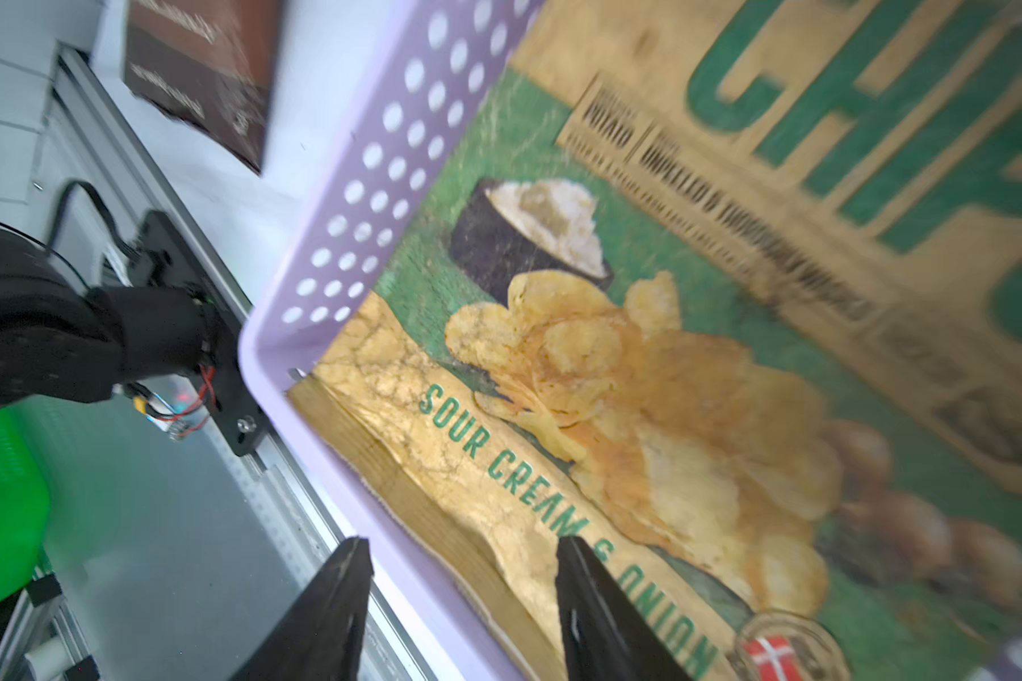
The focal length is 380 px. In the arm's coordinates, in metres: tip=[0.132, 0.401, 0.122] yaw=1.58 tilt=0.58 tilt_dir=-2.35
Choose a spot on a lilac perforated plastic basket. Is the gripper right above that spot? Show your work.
Lilac perforated plastic basket: at (448, 41)
Spot straight below the gripper: (517, 485)
Error right in the picture ≈ -0.026 m
Error up in the picture ≈ 0.145 m
Picture right, in the arm's axes = (cos(yaw), sin(yaw)) = (cos(1.58), sin(1.58)) = (-0.009, 1.000)
Picture up, in the arm's axes = (-sin(yaw), cos(yaw)) = (-1.000, -0.009)
Move = error right × picture right + error up × picture up = -0.026 × (-0.009, 1.000) + 0.145 × (-1.000, -0.009) = (-0.145, -0.027) m
New position = tip + move = (0.132, 0.401) + (-0.145, -0.027) = (-0.013, 0.374) m
Distance to move = √((-0.145)² + (-0.027)²) = 0.147 m
Lined up (within 0.02 m)? 0.147 ≥ 0.02, so no
